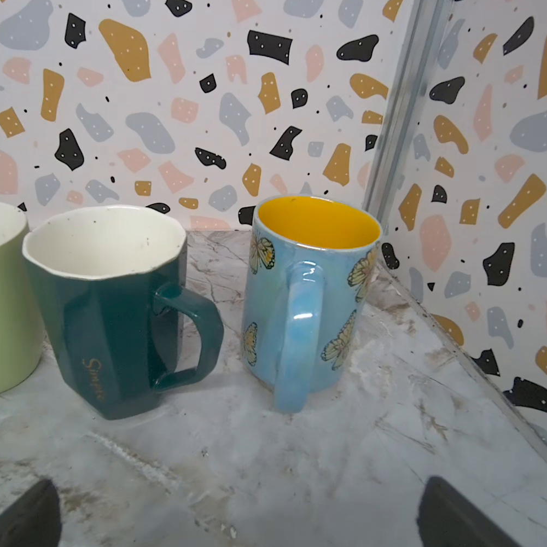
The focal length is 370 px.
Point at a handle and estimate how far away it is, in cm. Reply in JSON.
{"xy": [298, 357], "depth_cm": 19.4}
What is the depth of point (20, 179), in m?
0.446
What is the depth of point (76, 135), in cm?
43.3
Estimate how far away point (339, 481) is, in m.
0.222
